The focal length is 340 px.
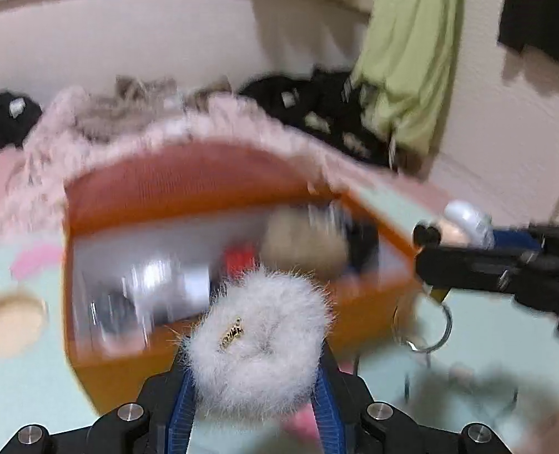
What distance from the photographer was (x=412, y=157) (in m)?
1.200

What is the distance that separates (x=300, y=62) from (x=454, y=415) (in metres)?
1.453

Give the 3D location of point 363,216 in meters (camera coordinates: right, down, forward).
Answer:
(0.071, -0.010, 0.287)

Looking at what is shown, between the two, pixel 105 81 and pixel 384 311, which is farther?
pixel 105 81

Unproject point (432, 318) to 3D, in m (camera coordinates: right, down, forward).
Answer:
(0.136, 0.077, 0.273)

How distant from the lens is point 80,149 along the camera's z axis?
78.9 centimetres

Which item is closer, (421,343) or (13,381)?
(13,381)

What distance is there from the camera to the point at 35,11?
855 mm

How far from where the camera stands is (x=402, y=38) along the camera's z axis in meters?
0.964

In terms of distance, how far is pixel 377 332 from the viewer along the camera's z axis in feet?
0.781

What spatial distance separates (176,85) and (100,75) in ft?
1.008

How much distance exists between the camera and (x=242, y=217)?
0.964 feet

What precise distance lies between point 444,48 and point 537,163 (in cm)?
46.4

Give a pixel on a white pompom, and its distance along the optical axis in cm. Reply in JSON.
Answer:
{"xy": [259, 341], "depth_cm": 9.6}

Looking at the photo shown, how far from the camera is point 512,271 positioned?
9.7cm

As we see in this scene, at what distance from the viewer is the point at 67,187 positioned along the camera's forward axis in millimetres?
478

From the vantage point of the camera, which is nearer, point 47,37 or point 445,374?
point 445,374

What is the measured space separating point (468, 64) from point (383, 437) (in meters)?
1.218
